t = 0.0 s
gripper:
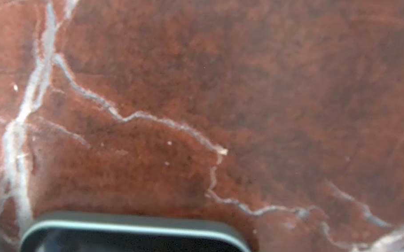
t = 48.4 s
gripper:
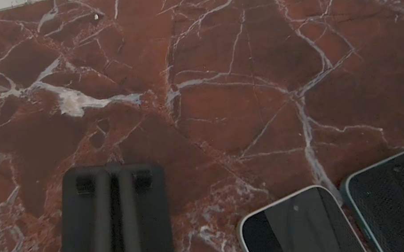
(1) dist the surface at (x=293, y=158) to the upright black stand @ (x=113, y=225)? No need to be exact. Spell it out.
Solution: Fifteen centimetres.
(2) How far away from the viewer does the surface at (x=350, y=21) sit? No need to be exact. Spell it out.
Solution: Thirty-one centimetres.
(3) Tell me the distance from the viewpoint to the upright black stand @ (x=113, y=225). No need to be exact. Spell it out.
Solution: Fifteen centimetres.
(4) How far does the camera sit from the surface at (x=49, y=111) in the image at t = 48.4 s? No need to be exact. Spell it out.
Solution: Twenty-one centimetres.
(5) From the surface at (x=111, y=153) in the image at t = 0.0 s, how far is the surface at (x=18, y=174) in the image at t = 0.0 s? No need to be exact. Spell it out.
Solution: Three centimetres.
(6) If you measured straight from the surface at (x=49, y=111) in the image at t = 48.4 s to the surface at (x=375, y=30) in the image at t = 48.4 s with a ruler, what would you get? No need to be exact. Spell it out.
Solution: Thirty centimetres.
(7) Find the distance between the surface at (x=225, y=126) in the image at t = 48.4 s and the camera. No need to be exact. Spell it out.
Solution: Twenty-four centimetres.
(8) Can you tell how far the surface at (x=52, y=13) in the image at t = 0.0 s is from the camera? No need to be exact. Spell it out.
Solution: Eight centimetres.
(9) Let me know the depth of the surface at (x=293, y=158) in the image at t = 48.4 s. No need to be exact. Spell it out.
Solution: Twenty-five centimetres.
